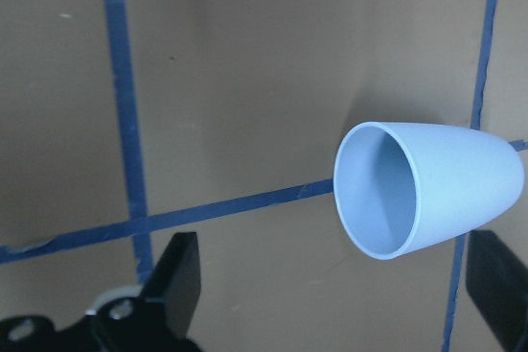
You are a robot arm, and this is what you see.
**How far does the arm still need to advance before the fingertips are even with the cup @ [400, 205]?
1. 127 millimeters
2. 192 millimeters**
1

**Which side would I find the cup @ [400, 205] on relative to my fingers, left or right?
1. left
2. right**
2

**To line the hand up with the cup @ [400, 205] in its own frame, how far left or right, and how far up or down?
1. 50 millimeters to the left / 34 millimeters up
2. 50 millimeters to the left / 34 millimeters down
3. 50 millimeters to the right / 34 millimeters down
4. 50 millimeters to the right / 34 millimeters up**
3

